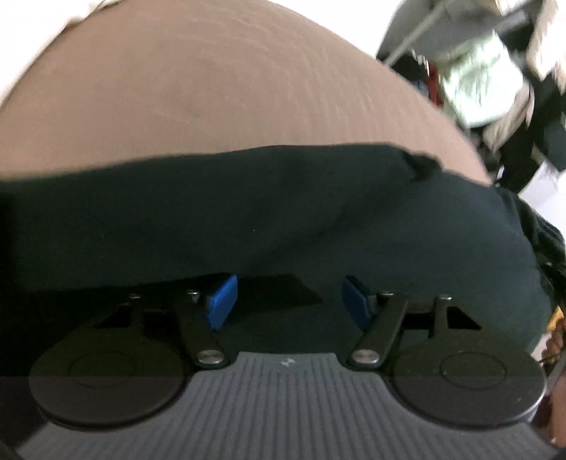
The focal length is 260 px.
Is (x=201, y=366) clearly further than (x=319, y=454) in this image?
Yes

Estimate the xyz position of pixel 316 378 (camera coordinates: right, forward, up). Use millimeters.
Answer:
(7, 54, -34)

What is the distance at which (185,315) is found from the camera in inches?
3.17

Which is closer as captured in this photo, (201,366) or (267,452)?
(267,452)

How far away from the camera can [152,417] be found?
0.040m

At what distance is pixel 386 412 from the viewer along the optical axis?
0.139 ft

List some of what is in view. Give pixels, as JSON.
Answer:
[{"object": "brown bench", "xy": [212, 99]}]

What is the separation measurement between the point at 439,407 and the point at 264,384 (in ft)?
0.128

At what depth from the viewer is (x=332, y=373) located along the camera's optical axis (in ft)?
0.181

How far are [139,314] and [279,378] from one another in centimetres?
5.5

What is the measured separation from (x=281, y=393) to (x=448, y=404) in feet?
0.122

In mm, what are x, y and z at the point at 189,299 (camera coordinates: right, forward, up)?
(-36, 93, -27)

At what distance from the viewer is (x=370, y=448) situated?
0.034m

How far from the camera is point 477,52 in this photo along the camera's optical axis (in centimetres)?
91.5

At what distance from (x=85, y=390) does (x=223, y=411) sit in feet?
0.109

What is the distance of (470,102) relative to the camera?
1.148 m

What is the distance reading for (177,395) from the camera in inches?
1.84
